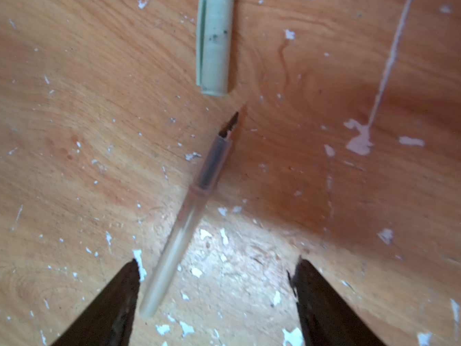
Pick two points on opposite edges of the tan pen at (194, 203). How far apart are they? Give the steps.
True size: about 13.3 cm
Opposite edges: (142, 316), (237, 112)
Apparent size = sqrt((237 - 142)^2 + (316 - 112)^2) = 225 px
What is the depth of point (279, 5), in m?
0.111
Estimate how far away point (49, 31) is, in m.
0.139
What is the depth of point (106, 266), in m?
0.148
